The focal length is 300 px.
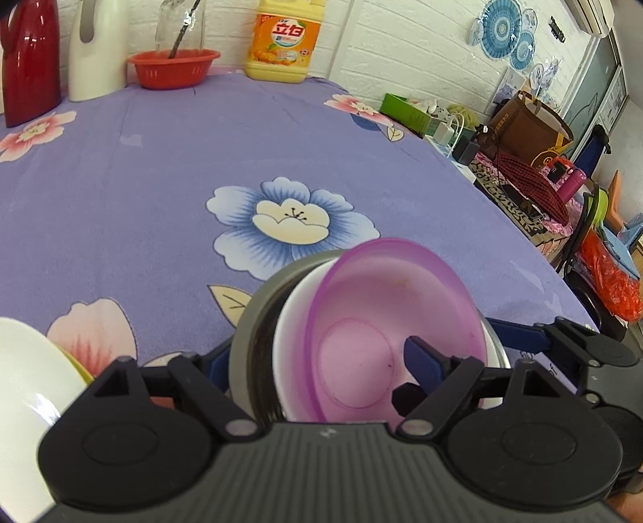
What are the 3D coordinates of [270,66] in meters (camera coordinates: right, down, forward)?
(-0.130, -0.423, 0.522)

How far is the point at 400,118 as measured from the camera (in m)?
0.814

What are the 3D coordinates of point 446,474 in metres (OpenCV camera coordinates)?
(0.022, 0.040, 0.044)

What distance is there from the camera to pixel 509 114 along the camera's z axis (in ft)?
2.626

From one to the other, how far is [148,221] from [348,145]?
0.276m

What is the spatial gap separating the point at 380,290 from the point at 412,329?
27 mm

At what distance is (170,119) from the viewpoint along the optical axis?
31.9 centimetres

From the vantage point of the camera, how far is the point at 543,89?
3.723 feet

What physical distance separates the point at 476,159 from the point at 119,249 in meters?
0.953

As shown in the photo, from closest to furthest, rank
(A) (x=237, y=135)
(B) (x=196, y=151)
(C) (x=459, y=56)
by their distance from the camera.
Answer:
(B) (x=196, y=151)
(A) (x=237, y=135)
(C) (x=459, y=56)

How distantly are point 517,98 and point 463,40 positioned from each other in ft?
0.926

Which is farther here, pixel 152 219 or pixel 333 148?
pixel 333 148

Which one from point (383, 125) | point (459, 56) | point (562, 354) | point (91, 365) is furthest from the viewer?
point (459, 56)

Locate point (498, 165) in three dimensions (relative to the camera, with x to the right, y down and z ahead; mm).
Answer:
(552, -338, 840)

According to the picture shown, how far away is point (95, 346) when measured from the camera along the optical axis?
0.123 metres

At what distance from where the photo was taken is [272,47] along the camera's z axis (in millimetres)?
491

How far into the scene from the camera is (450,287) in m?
0.137

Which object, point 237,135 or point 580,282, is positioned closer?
point 237,135

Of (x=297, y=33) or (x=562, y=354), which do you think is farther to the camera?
(x=297, y=33)

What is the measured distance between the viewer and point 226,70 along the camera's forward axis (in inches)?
21.39

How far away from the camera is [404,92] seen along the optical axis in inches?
33.83

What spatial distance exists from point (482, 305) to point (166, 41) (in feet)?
2.039

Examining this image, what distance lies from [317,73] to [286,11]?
259 mm
